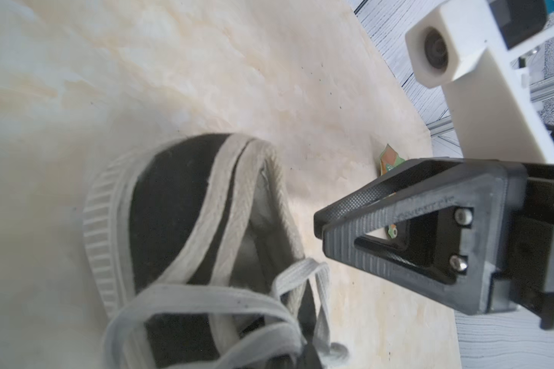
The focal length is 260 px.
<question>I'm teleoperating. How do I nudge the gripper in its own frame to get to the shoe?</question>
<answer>Left: 1.0 inches, then up: 1.4 inches, then back: 0.0 inches</answer>
